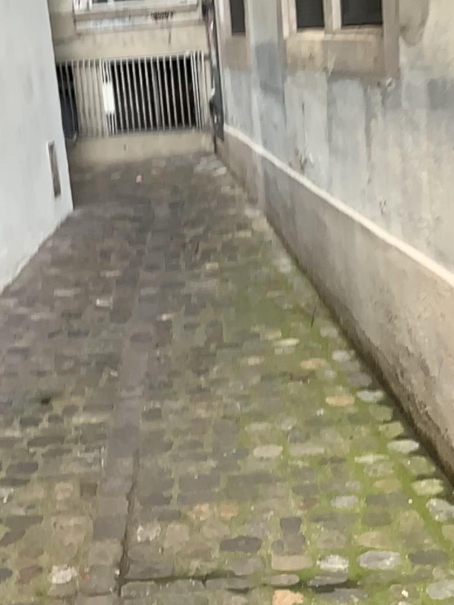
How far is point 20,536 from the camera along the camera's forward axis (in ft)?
8.51

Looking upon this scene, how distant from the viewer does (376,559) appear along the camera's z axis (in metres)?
2.40

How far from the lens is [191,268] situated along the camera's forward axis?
4558mm

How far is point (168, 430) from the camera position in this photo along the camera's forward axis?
3.11 meters

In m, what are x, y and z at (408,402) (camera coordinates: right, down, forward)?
(0.56, 0.31, 3.08)

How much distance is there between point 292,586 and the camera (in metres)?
2.33

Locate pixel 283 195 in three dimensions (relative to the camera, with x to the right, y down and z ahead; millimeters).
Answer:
(276, -524, 4767)

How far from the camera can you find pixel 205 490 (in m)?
2.76

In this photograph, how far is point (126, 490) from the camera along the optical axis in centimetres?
279

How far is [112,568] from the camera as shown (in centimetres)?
245

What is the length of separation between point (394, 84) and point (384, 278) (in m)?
0.62

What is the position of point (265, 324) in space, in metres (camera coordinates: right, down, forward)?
(0.15, 0.08, 3.88)

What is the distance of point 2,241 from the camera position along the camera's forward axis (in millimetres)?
4630
